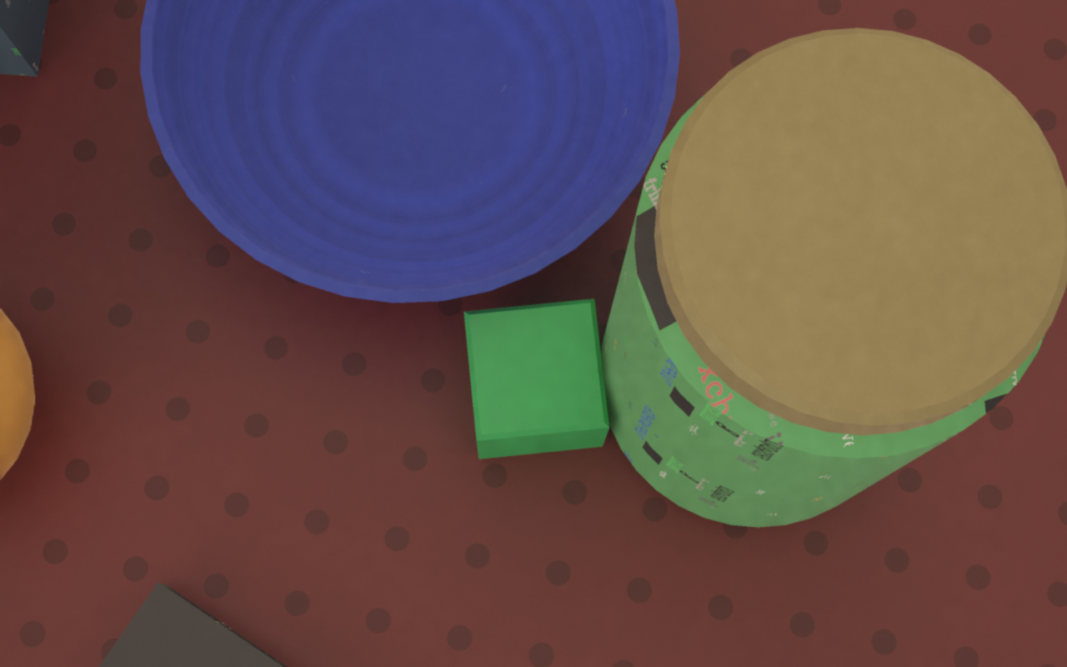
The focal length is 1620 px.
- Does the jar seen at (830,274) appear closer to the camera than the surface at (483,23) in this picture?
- yes
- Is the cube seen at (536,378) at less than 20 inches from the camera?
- yes
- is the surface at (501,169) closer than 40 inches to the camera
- yes
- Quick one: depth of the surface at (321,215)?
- 17.8 inches
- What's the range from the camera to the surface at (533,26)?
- 18.5 inches
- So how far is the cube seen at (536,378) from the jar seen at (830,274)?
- 5.1 inches
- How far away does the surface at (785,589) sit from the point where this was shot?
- 17.4 inches
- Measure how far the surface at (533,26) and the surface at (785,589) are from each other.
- 6.9 inches
